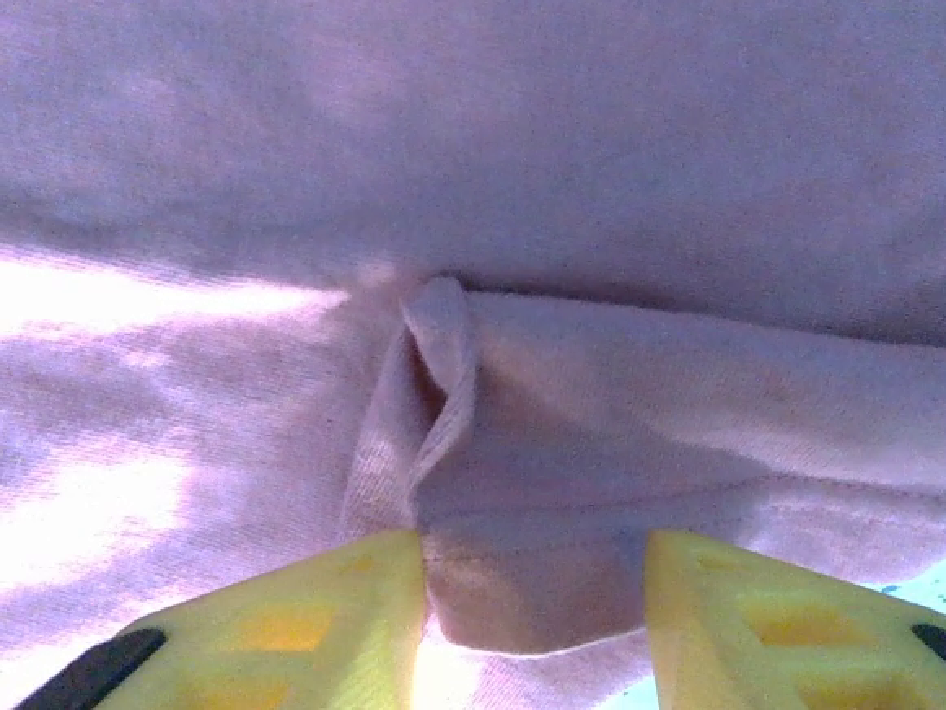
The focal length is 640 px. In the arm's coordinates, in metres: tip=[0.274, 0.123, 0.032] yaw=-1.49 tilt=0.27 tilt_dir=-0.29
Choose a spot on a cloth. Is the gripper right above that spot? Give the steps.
Cloth: at (538, 246)
Going straight down, the gripper lands at: (528, 537)
Offset right in the image ≈ 0.004 m
Offset up in the image ≈ 0.044 m
Image right, in the arm's axes = (cos(yaw), sin(yaw)) = (cos(-1.49), sin(-1.49)) = (0.081, -0.997)
Image up, in the arm's axes = (-sin(yaw), cos(yaw)) = (0.997, 0.081)
Move = offset right × image right + offset up × image up = 0.004 × (0.081, -0.997) + 0.044 × (0.997, 0.081) = (0.044, 0.000) m
Goal = tip + move = (0.274, 0.123) + (0.044, 0.000) = (0.318, 0.123) m
Length of the move = √(0.044² + 0.000²) = 0.044 m
Lined up (within 0.02 m)? 0.044 ≥ 0.02, so no
